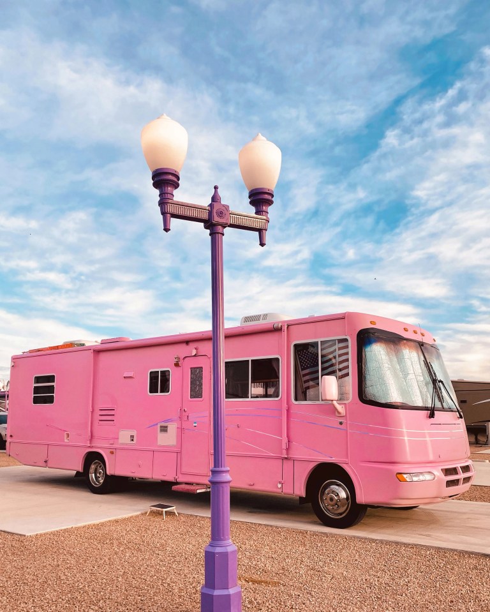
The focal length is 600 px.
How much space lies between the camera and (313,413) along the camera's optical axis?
8.26m

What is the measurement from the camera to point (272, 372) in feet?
29.1

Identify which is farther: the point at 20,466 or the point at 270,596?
the point at 20,466

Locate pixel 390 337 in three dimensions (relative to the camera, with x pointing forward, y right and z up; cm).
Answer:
(817, 200, -44)

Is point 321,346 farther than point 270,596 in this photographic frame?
Yes

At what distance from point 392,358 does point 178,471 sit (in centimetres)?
413

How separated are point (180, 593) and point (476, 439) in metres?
22.5

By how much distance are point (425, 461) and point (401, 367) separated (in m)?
1.24

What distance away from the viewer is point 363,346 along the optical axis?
310 inches

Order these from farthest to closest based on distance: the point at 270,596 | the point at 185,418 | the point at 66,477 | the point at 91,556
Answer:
the point at 66,477 > the point at 185,418 > the point at 91,556 > the point at 270,596

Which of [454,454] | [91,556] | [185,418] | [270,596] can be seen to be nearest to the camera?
[270,596]

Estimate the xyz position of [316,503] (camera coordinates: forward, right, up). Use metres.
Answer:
(8.15, 0.97, -2.70)

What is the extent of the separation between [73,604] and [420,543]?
13.1 ft

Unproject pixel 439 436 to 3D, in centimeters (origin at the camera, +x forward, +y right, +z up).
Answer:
(793, 259, -173)

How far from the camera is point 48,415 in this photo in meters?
12.5

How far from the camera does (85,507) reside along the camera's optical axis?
9.73m

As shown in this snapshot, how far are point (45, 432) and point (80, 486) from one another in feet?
4.66

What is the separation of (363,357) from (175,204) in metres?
3.83

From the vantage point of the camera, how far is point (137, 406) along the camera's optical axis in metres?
10.8

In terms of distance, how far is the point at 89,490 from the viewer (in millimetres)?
11898

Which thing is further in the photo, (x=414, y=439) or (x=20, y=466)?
(x=20, y=466)

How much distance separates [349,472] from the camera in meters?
7.72

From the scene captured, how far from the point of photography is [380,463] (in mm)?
7480
